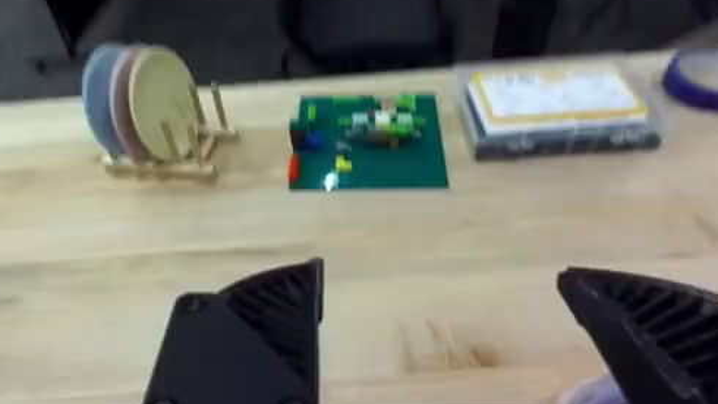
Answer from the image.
The point at (x=56, y=403) — depth, in millimeters? Roughly is fine. Just the number. 386
The point at (x=515, y=163) — depth, in millimeters? Roughly is fine. Just the number. 551
The point at (x=570, y=81) — depth, in millimeters? Roughly is fine. Just the number. 583
The point at (x=440, y=215) — depth, in millimeters? Roughly is fine. Just the number. 505
The point at (x=389, y=174) — depth, in millimeters? Roughly is fine. Just the number. 543
The point at (x=252, y=19) — depth, in millimeters? Roughly is fine. Just the number. 2271
